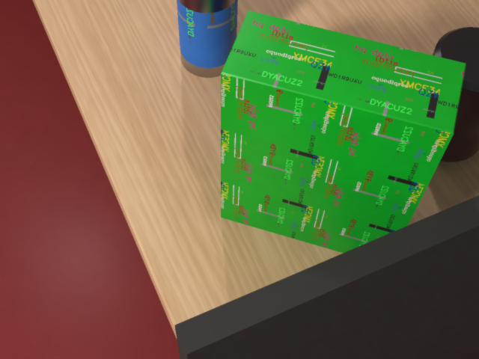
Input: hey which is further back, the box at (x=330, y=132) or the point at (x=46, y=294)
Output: the point at (x=46, y=294)
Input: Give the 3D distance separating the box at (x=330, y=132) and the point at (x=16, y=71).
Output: 127.3 cm
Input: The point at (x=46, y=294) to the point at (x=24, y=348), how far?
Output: 10.7 cm
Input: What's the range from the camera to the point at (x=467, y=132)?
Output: 59.8 cm
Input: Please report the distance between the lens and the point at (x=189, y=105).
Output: 67.1 cm
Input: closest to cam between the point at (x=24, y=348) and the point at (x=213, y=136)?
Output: the point at (x=213, y=136)
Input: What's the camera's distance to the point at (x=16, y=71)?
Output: 156.7 cm
